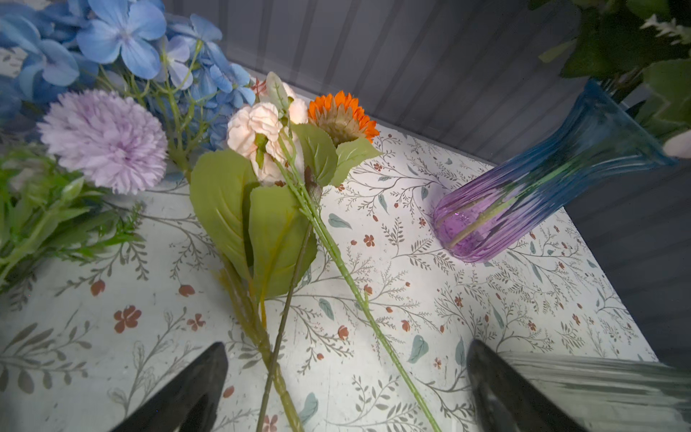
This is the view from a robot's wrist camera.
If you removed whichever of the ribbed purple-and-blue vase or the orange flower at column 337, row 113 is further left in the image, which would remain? the ribbed purple-and-blue vase
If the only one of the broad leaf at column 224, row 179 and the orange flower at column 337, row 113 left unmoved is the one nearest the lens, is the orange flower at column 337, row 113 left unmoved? no
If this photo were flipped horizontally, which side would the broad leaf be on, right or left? right
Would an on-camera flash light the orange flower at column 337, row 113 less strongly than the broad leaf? yes
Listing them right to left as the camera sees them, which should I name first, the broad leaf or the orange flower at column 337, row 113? the orange flower
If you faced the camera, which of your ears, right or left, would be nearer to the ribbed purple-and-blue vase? left
